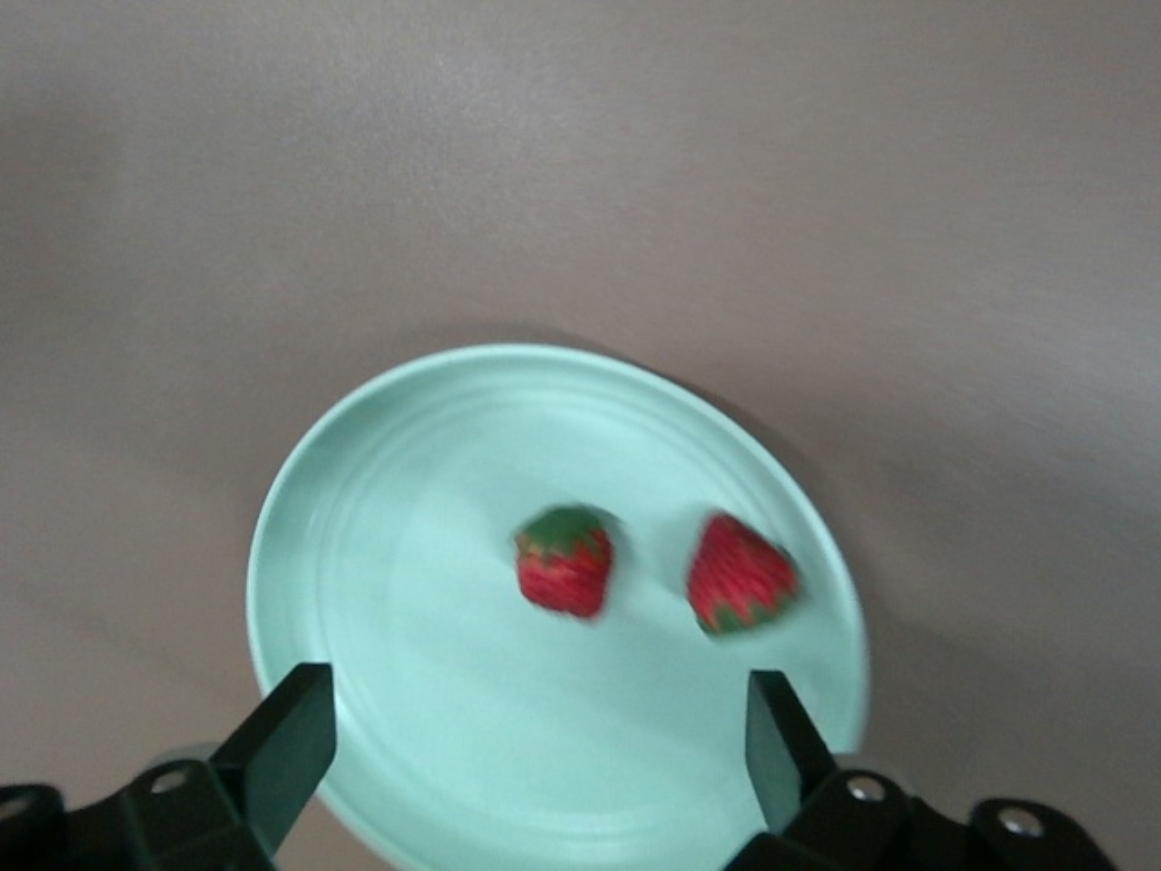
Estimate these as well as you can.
- How wide should I open the fingers to get around the red strawberry at (744, 581)? Measure in centimetres. Answer in a sentence.
- A gripper closing on the red strawberry at (744, 581) needs an opening of about 2.8 centimetres.
- Given the plate and the red strawberry at (744, 581), return the one closer to the camera. Answer in a sentence.
- Weighing the plate against the red strawberry at (744, 581) for camera distance, the nearer is the red strawberry.
